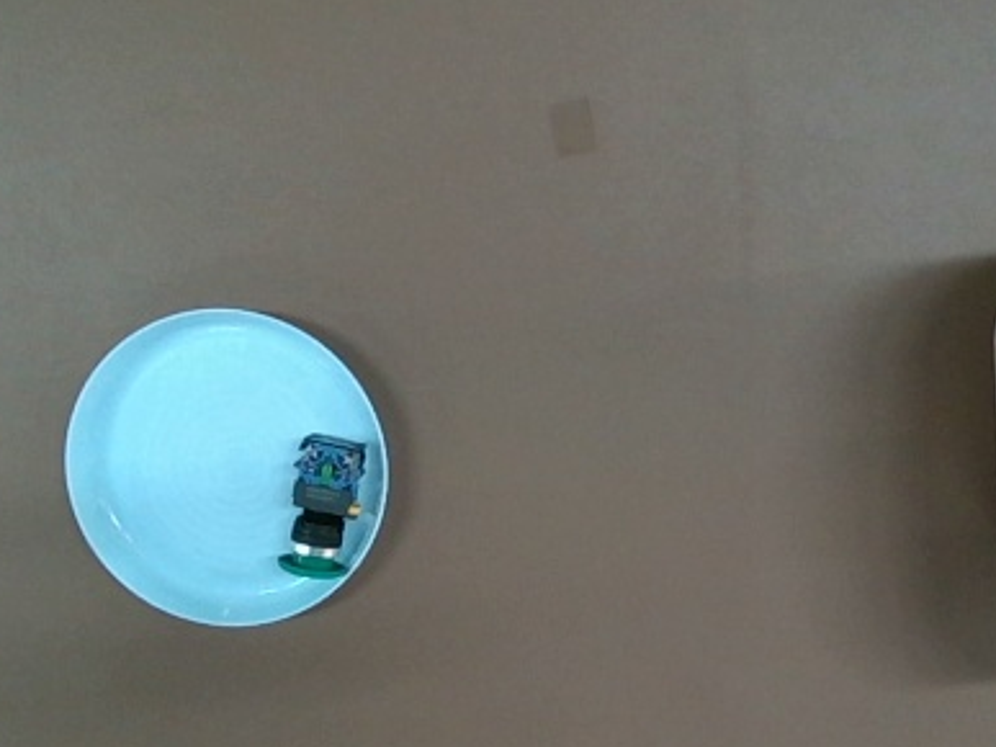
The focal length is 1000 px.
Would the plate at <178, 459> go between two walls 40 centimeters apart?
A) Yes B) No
A)
